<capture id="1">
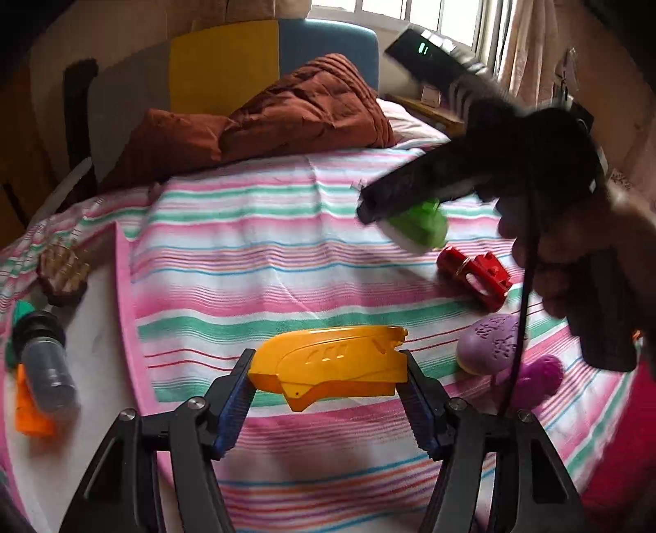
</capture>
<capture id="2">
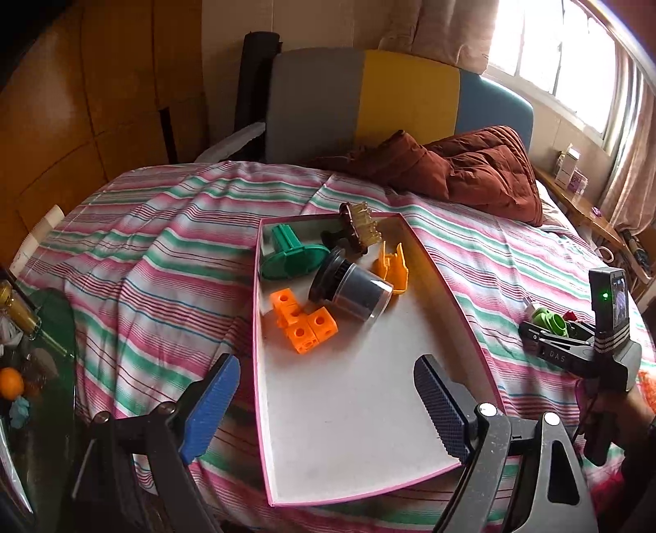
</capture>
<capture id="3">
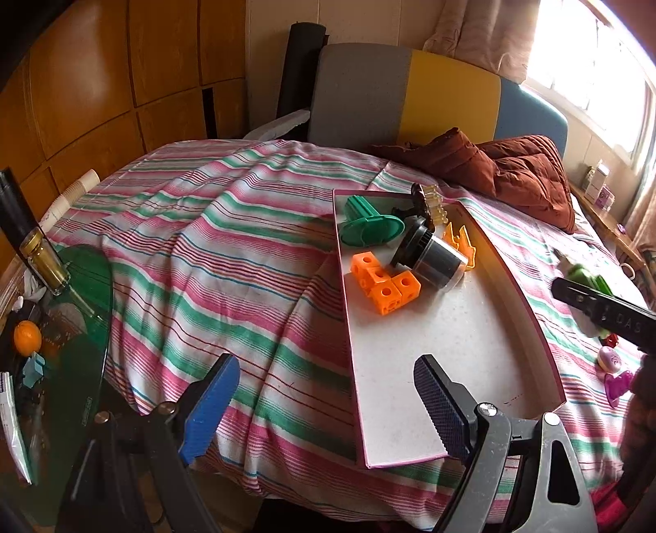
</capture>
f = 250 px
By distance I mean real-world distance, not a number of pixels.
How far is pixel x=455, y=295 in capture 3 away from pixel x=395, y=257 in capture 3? Approx. 7.8 centimeters.
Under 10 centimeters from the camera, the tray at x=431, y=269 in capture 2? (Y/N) N.
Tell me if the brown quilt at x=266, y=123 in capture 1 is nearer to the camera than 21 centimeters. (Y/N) N.
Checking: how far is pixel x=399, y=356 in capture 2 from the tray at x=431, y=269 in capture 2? Approx. 10.6 centimeters.
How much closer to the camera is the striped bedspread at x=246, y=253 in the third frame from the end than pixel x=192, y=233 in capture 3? 7.0 centimeters.
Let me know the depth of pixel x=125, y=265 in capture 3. Approx. 22.8 centimeters.
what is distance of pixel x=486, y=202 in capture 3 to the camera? Approx. 39.3 centimeters.
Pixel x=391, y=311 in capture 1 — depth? Approx. 18.0 centimeters.
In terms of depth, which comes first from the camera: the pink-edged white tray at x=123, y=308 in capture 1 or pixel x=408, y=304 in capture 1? The pink-edged white tray at x=123, y=308 in capture 1.
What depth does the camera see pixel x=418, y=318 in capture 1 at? Approx. 17.8 centimeters.
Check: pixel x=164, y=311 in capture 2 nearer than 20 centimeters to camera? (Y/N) N.
